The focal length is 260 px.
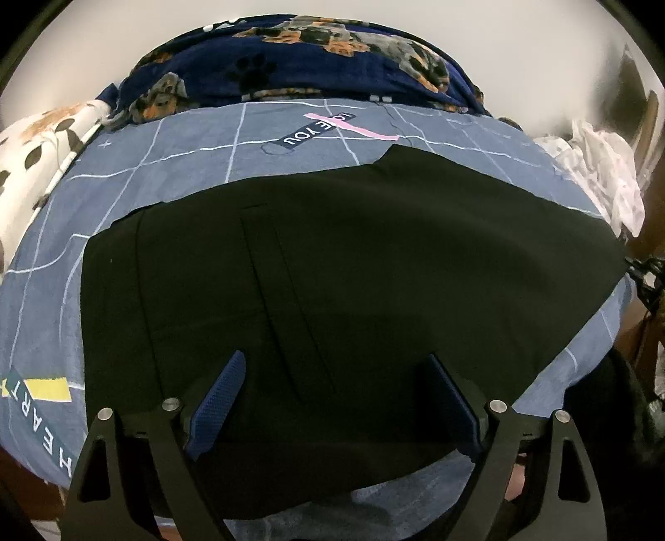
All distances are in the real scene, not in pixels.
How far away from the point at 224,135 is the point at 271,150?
0.075 metres

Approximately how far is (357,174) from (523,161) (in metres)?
0.429

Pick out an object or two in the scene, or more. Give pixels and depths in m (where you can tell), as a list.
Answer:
- white floral pillow (33, 150)
- navy dog-print blanket (312, 58)
- blue checked bed sheet (166, 166): 0.208 m

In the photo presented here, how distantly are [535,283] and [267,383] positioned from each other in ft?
0.678

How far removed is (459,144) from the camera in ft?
1.050

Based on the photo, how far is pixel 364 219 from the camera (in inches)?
5.83

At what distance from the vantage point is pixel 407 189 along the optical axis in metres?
0.194

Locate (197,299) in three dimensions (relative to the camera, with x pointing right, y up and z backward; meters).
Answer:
(-0.066, -0.009, -0.112)

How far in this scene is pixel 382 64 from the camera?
0.319m

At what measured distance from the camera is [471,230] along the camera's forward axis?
167 millimetres

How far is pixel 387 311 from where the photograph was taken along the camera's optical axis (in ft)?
0.419

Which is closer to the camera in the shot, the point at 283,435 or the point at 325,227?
the point at 283,435

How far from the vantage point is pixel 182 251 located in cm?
11.8

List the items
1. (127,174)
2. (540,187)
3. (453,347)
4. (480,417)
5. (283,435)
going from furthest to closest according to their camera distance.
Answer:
(540,187) > (127,174) > (453,347) > (283,435) > (480,417)

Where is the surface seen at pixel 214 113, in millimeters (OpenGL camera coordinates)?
(-172, 243, -282)

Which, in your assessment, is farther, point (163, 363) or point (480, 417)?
point (163, 363)

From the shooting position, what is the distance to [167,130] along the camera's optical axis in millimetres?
251

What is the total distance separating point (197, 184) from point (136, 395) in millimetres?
180
